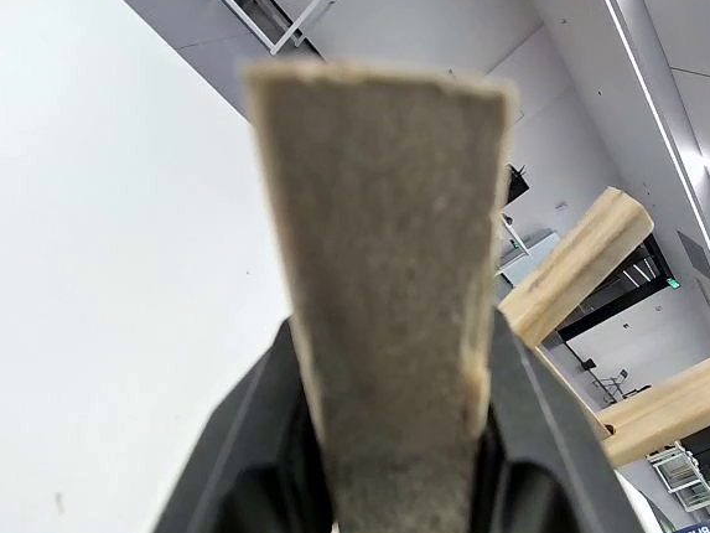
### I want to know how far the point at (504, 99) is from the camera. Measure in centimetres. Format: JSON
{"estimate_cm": 4.8}

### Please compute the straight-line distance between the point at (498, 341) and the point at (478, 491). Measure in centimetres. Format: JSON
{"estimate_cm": 2.4}

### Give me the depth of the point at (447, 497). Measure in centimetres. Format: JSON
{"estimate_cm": 5.9}

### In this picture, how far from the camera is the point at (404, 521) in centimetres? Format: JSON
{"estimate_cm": 6.1}

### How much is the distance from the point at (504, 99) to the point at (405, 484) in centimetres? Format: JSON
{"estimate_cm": 5.8}

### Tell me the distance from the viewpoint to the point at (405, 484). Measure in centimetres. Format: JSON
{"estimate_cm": 5.9}

